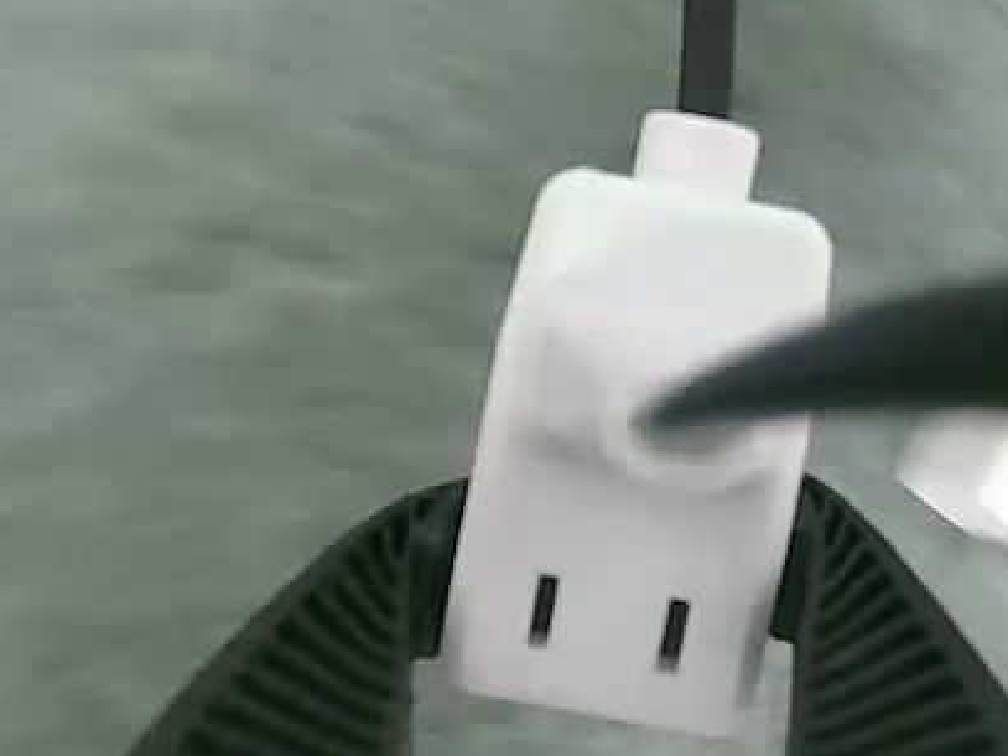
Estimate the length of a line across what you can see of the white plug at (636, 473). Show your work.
Actual span: about 6.3 cm
Edges: (588, 713), (707, 120)
Apparent span = sqrt((707 - 588)^2 + (713 - 120)^2) = 605 px
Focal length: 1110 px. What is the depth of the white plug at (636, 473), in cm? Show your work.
Depth = focal length * actual span / apparent span = 1110 * 6.3 / 605 = 11.6 cm
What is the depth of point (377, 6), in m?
0.206
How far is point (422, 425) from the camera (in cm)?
20.9
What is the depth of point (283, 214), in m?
0.202
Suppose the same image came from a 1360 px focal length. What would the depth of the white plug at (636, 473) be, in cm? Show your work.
Depth = focal length * actual span / apparent span = 1360 * 6.3 / 605 = 14.2 cm
